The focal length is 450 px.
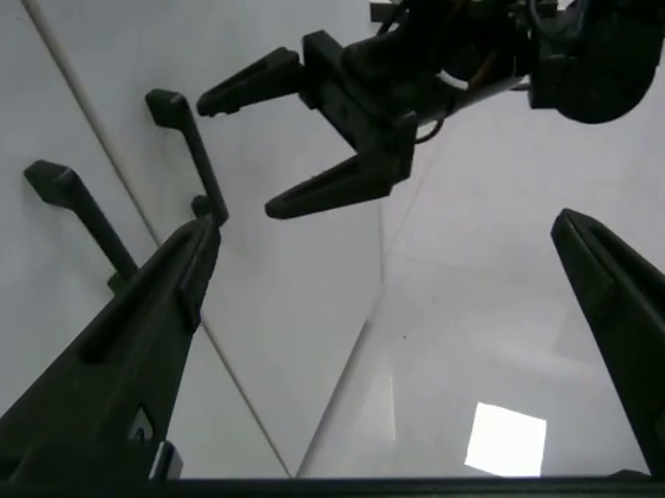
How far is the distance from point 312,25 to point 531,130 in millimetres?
1073

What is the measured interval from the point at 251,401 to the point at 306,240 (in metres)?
0.195

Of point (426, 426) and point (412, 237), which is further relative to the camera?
point (412, 237)

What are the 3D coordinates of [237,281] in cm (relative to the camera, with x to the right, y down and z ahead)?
(-9.1, 3.1, 43.7)

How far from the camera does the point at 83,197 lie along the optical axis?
247 mm

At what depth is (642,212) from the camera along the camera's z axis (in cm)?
107.0

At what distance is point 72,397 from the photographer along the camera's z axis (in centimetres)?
7.5

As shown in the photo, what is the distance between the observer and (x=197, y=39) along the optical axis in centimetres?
33.5

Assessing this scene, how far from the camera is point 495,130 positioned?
1.353 meters

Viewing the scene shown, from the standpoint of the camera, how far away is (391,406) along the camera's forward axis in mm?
823

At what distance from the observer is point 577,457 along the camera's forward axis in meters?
0.721

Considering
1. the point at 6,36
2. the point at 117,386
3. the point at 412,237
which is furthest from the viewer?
the point at 412,237

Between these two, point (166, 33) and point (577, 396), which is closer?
point (166, 33)

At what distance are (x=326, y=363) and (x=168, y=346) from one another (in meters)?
0.611

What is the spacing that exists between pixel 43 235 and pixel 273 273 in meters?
0.255

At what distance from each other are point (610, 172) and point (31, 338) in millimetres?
1328

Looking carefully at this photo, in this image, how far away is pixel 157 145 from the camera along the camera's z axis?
320mm

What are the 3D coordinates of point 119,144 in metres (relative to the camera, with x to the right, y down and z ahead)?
(-0.134, -0.066, 0.293)

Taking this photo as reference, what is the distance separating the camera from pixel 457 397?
2.669ft

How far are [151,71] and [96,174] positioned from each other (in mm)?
80

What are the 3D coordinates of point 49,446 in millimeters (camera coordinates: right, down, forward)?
(-41, 29, 67)

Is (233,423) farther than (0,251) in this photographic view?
Yes

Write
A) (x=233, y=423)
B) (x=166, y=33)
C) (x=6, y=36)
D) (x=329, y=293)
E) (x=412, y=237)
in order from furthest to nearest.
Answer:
(x=412, y=237)
(x=329, y=293)
(x=233, y=423)
(x=166, y=33)
(x=6, y=36)
